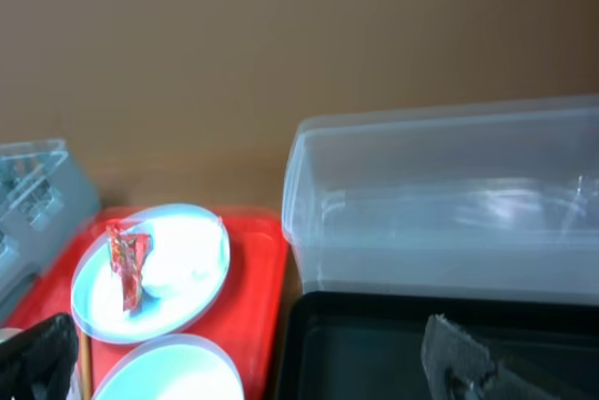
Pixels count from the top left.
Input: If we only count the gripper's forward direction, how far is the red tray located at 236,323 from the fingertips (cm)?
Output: 19.8
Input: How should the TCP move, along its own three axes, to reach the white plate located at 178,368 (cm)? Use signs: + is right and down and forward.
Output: [-5.9, 17.3, 13.5]
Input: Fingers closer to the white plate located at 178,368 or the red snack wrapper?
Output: white plate
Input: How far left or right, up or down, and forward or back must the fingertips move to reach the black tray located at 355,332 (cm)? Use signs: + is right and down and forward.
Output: [9.3, 17.0, 17.1]
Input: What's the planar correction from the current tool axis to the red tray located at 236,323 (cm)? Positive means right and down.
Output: [-1.4, 18.6]
